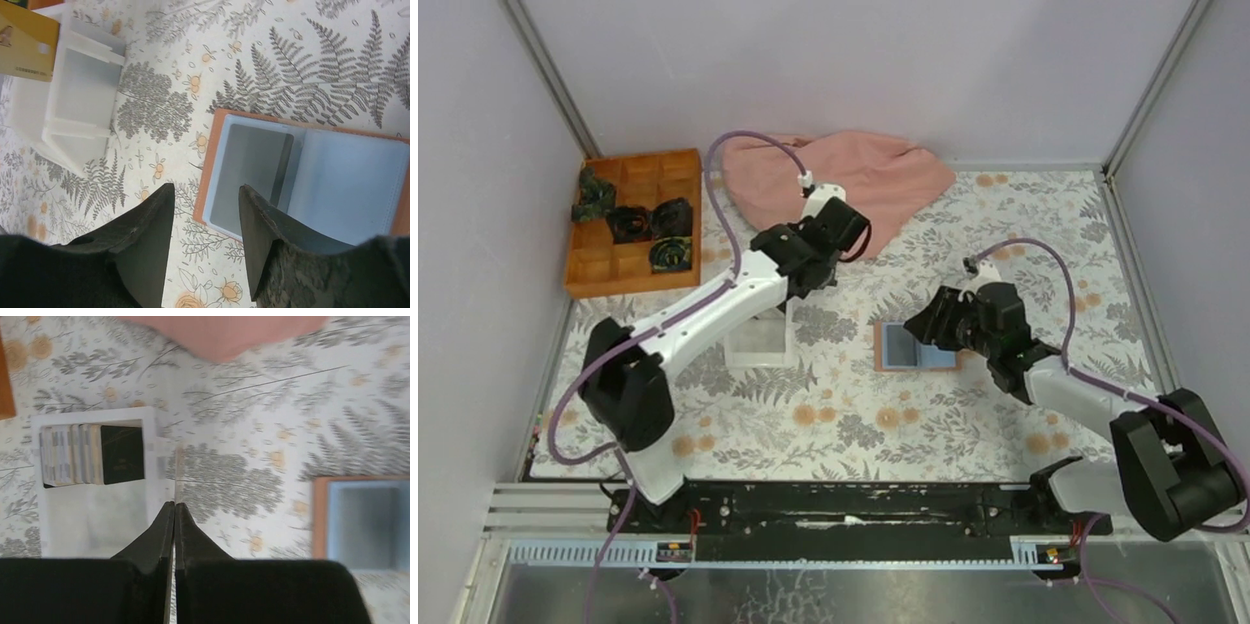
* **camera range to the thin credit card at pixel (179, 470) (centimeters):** 31.4
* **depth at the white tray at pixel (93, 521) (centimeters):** 32.8
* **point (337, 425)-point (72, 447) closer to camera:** point (72, 447)
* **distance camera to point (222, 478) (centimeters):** 31.1
